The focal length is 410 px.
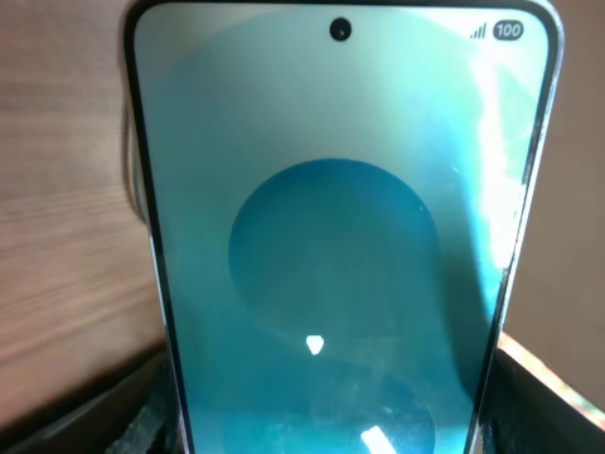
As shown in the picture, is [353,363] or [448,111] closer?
[448,111]

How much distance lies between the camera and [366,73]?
69 millimetres

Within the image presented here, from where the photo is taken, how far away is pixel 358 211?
0.077 m

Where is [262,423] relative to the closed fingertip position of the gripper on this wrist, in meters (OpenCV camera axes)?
(-0.015, 0.013, 0.003)

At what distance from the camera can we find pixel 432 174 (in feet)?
0.241

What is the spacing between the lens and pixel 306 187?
0.077m

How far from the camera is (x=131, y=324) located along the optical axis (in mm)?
365

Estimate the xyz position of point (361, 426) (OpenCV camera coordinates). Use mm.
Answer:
(14, 48, 96)

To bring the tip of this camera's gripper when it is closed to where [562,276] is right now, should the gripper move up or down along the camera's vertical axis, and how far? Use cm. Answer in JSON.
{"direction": "down", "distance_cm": 6.1}

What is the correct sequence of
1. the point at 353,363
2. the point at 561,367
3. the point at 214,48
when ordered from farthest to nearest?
1. the point at 561,367
2. the point at 353,363
3. the point at 214,48

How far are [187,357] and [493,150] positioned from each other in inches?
2.95

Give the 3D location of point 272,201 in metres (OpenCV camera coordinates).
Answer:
(-0.005, -0.005, 0.078)

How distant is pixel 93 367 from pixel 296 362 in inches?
13.38

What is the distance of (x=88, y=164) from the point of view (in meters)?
0.221

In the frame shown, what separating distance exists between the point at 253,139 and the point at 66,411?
16.16 inches

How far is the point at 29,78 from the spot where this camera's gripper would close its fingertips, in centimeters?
16.7

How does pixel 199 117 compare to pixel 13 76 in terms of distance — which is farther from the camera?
pixel 13 76

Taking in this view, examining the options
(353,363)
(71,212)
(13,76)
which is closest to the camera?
(353,363)

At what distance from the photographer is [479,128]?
7.0 centimetres

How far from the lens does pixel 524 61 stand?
2.58 inches

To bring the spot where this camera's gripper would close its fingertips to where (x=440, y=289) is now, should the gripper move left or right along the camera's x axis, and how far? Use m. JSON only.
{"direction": "right", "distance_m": 0.022}

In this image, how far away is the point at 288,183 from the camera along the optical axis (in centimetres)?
7.6

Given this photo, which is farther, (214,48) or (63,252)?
(63,252)

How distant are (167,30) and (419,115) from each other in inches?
1.74

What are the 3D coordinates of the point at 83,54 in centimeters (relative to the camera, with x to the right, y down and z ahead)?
(-9.3, -7.4, 18.1)

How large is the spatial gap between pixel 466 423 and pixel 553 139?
772 millimetres

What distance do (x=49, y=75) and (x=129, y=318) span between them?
23.1 cm
